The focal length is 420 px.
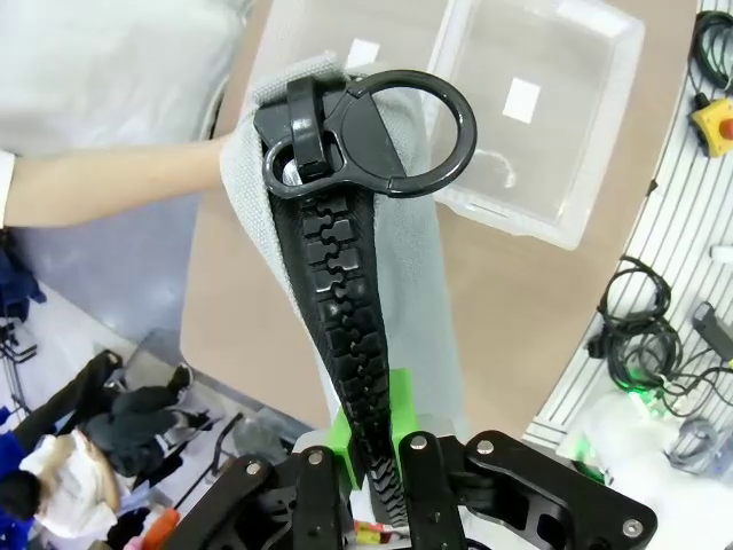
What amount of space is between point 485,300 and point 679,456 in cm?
63.2

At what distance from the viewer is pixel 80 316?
6.542 feet

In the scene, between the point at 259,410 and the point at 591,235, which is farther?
the point at 259,410

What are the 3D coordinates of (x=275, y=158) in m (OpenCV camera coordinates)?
(-0.025, -0.033, 0.107)

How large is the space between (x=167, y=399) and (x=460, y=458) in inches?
75.66

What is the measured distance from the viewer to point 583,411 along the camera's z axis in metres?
0.69

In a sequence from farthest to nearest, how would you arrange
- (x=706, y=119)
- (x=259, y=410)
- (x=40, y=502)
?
(x=259, y=410)
(x=40, y=502)
(x=706, y=119)

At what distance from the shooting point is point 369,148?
105 millimetres

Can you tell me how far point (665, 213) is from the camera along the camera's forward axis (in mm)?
558

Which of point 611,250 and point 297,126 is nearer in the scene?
point 297,126

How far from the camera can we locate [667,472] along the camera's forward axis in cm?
43.8

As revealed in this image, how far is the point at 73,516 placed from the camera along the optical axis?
1185 millimetres

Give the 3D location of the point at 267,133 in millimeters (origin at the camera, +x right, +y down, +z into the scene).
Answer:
(-28, -41, 109)

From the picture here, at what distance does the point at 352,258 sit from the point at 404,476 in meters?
0.06

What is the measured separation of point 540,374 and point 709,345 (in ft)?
1.20

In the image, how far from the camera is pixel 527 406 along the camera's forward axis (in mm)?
573

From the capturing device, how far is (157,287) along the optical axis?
1765 mm

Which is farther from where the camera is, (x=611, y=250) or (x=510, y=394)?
(x=510, y=394)

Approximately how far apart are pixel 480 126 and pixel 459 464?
1.512ft

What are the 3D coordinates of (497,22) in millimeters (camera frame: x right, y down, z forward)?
(160, -321, 430)

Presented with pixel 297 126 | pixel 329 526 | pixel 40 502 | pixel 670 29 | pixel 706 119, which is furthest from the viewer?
pixel 40 502

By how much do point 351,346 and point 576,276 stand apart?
0.48 metres

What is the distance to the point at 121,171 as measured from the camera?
35.5cm
